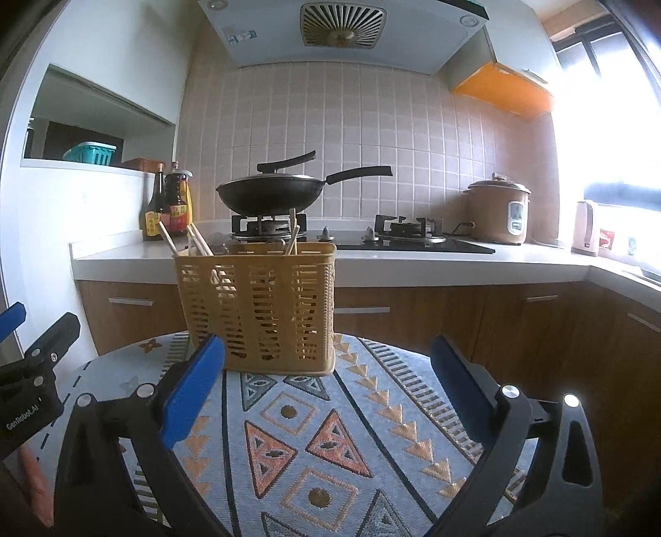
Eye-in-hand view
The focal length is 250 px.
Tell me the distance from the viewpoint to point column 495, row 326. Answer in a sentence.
From the viewpoint of this photo, point column 495, row 326 is 48.6 centimeters away.

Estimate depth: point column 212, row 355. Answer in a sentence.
From the lens, point column 212, row 355 is about 10.0 centimeters away.

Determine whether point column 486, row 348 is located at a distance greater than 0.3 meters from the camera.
yes

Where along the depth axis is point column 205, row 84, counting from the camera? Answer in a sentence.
Point column 205, row 84 has a depth from the camera of 82.0 centimeters.

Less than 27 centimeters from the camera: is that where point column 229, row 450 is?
yes

